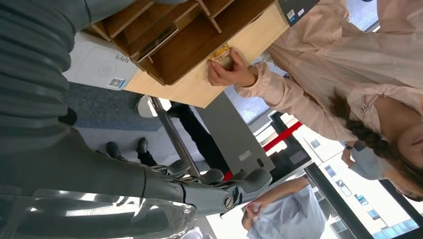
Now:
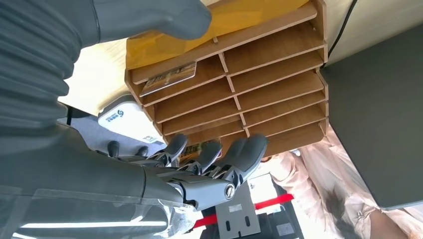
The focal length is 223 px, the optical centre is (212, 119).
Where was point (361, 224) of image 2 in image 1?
[369, 116]
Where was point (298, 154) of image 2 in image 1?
[286, 73]
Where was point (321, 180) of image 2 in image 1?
[318, 91]
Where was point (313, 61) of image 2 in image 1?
out of view
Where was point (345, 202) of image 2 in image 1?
[348, 100]
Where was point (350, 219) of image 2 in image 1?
[357, 116]
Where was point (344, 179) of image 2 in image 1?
[339, 80]
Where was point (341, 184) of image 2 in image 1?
[339, 85]
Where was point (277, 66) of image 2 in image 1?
out of view
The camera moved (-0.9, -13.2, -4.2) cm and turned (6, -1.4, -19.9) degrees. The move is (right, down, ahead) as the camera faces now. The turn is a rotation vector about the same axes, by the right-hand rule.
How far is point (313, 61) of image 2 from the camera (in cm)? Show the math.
In image 1: out of view, so can't triangulate
Estimated depth ≈ 28.4 cm
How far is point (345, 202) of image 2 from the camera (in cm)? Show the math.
In image 1: (348, 100)
Lens distortion: small
Corrected for the turn = (348, 100) rotated by (-6, 1.4, 19.9) degrees = (351, 172)
Disparity in y = 172 − 202 = -30 px
Pixels from centre = 172 − 119 = 53 px
Depth = (focal length × move down − pixels from centre × move ahead) / disparity = (223 × (-13.2) − 53 × (-4.2)) / (-30) = (-2943.6 − (-222.6)) / (-30) = -2721 / (-30) = 90.7 cm
